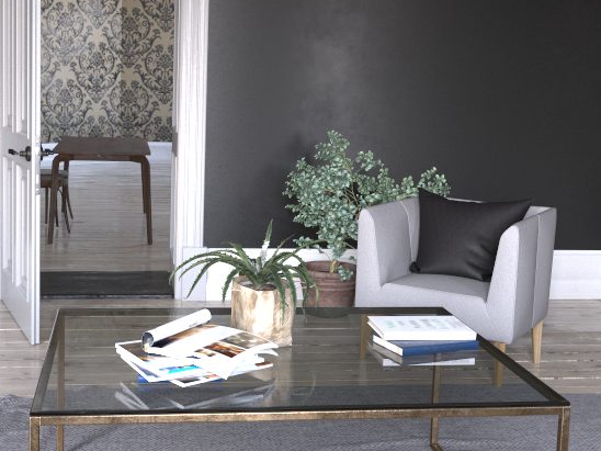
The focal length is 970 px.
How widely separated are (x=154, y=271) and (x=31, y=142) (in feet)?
6.90

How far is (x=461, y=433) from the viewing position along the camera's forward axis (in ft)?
13.1

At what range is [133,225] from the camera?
8.93 m

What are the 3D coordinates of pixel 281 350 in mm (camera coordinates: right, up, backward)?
(-61, -394, -3087)

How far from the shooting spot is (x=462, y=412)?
2.66m

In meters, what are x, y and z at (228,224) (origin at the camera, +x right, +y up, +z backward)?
(-0.45, 0.01, -6.13)

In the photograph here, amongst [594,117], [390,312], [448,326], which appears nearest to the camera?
[448,326]

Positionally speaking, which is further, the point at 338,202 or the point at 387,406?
the point at 338,202

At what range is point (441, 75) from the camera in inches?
245

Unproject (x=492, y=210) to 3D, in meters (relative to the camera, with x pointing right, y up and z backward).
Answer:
(0.95, 0.08, -4.83)

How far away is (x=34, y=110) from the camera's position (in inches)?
189

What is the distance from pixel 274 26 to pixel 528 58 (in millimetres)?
1668

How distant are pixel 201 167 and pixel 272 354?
312cm

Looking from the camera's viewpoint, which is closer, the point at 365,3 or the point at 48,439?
the point at 48,439

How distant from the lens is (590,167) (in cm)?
650

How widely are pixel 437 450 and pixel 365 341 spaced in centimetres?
78

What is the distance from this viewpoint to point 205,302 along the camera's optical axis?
6.09 meters

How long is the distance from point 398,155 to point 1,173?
2.48 metres

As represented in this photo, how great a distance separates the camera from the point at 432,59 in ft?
20.3

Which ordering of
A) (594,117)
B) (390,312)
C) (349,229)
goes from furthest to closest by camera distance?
(594,117) > (349,229) > (390,312)

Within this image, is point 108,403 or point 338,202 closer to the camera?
point 108,403

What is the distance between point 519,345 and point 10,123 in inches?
124

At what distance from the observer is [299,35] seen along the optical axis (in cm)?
602
